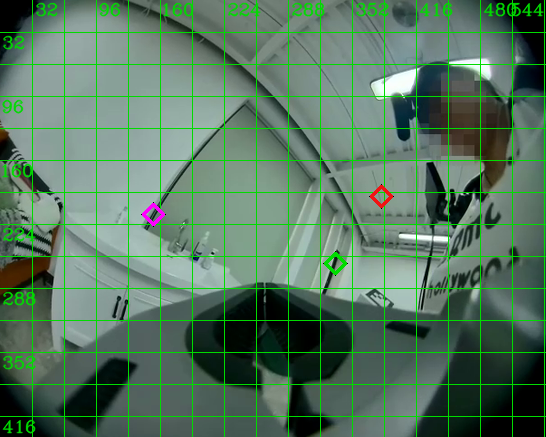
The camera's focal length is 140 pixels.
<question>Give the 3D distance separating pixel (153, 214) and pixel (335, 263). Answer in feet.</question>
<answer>10.7 feet</answer>
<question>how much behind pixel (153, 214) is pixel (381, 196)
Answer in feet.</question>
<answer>4.4 feet</answer>
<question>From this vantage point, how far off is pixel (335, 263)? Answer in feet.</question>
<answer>9.4 feet</answer>
